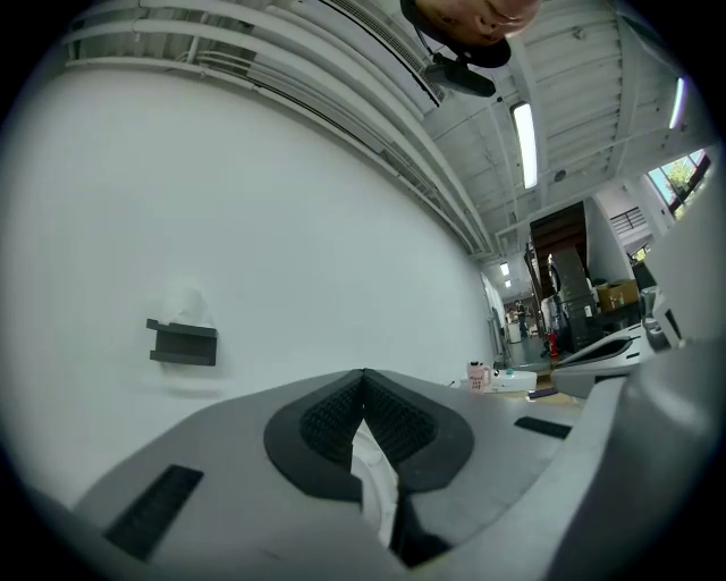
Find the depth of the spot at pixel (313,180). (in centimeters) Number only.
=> 81.7
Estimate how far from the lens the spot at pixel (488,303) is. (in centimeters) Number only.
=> 329.2
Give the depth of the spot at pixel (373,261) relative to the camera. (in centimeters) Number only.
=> 95.4
